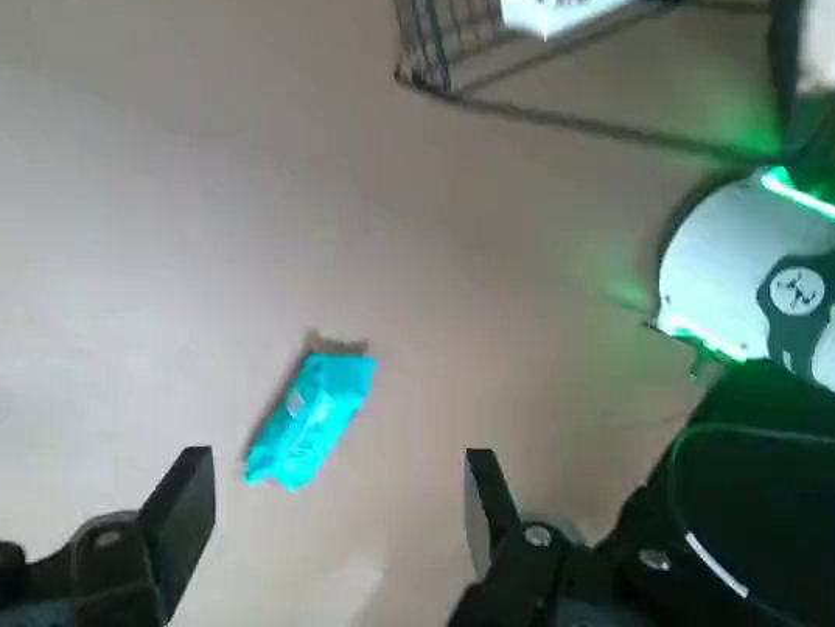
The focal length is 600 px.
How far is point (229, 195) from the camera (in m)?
0.37
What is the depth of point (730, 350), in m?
0.55
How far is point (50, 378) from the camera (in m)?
0.38
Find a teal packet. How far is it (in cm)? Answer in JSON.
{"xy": [299, 436], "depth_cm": 43.8}
